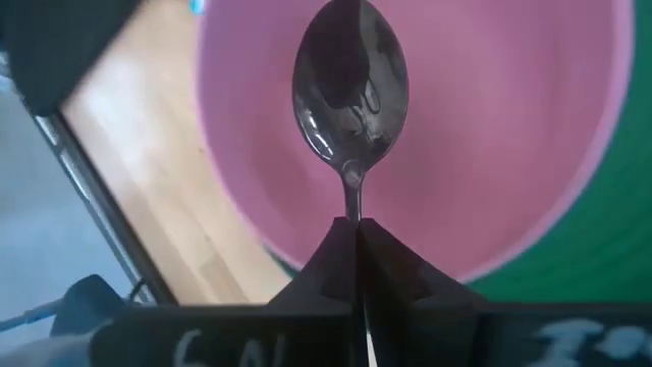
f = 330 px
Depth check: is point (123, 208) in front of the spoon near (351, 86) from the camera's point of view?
No.
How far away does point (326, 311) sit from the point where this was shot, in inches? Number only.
1.4
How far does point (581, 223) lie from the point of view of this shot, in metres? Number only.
0.153
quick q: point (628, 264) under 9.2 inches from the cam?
Yes.
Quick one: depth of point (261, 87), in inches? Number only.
7.0
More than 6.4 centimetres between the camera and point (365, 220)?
Yes.
